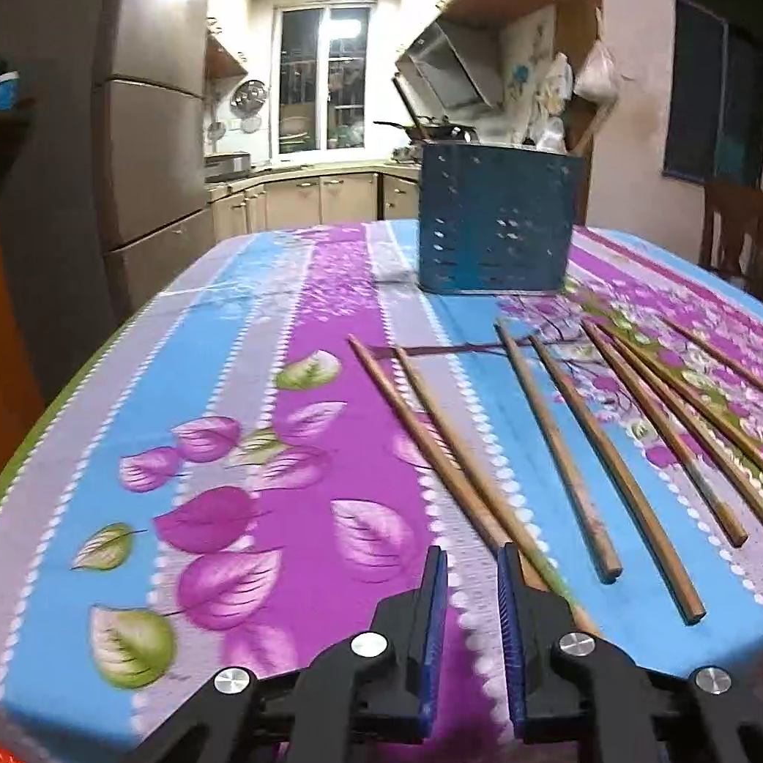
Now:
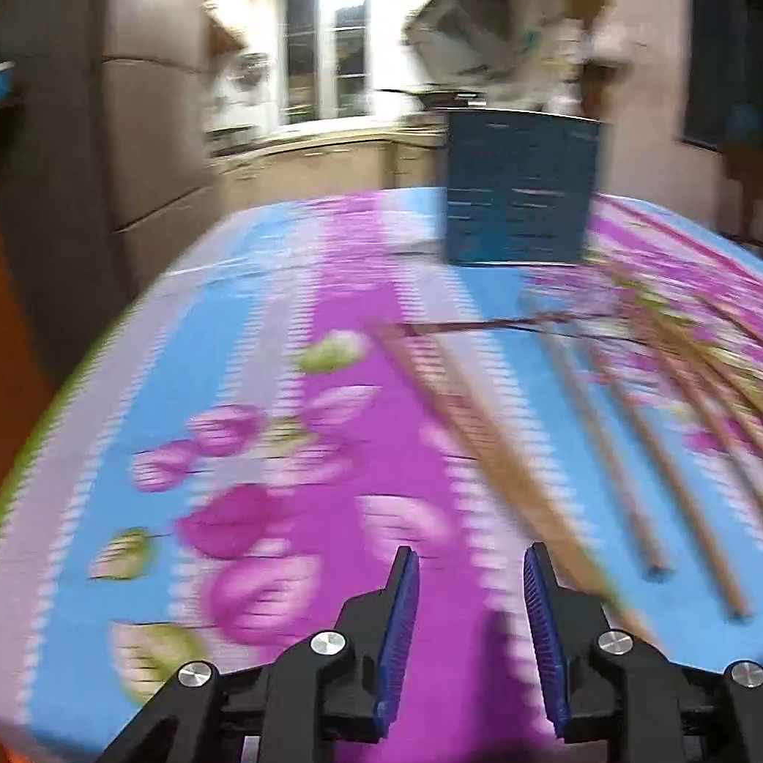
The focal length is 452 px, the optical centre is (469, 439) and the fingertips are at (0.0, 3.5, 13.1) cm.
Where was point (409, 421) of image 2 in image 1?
[380, 434]
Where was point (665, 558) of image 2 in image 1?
[620, 562]
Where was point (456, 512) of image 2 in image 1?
[422, 516]
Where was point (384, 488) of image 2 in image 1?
[353, 494]
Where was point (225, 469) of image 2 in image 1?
[205, 474]
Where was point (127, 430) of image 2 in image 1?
[114, 436]
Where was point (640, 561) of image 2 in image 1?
[595, 564]
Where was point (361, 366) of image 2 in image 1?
[337, 384]
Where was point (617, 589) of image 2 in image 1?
[568, 591]
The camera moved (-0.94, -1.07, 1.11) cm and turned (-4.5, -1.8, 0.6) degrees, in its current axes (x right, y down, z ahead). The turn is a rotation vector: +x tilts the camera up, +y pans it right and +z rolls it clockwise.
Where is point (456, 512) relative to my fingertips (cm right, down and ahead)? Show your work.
In image 1: (422, 516)
Lens distortion: small
With the camera's turn undone = (422, 516) rotated by (4.5, 1.8, -0.6) degrees = (437, 480)
Disparity in y = 480 - 512 = -32 px
Pixels from centre = 480 - 439 = 41 px
Depth = (focal length × move down - pixels from centre × move ahead) / disparity = (452 × (-1.07) - 41 × 1.11) / (-32) = (-483.64 - 45.51) / (-32) = -529.15 / (-32) = 16.5 cm
Right of the camera = (x - centre x) × depth / focal length = (456 - 469) × 16.5 / 452 = -0.5 cm
Down from the camera = (y - centre y) × depth / focal length = (512 - 439) × 16.5 / 452 = 2.7 cm
Offset = (right, down, depth) - fingertips = (-0.5, 2.7, 16.5) - (0.0, 3.5, 13.1) = (-0.5, -0.8, 3.4) cm
Between the fingers? no
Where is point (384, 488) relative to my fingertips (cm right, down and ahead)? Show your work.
In image 1: (353, 494)
Lens distortion: small
With the camera's turn undone = (353, 494) rotated by (4.5, 1.8, -0.6) degrees = (369, 459)
Disparity in y = 459 - 488 = -29 px
Pixels from centre = 459 - 439 = 20 px
Depth = (focal length × move down - pixels from centre × move ahead) / disparity = (452 × (-1.07) - 20 × 1.11) / (-29) = (-483.64 - 22.2) / (-29) = -505.84 / (-29) = 17.4 cm
Right of the camera = (x - centre x) × depth / focal length = (384 - 469) × 17.4 / 452 = -3.3 cm
Down from the camera = (y - centre y) × depth / focal length = (488 - 439) × 17.4 / 452 = 1.9 cm
Offset = (right, down, depth) - fingertips = (-3.3, 1.9, 17.4) - (0.0, 3.5, 13.1) = (-3.3, -1.6, 4.3) cm
Between the fingers? no
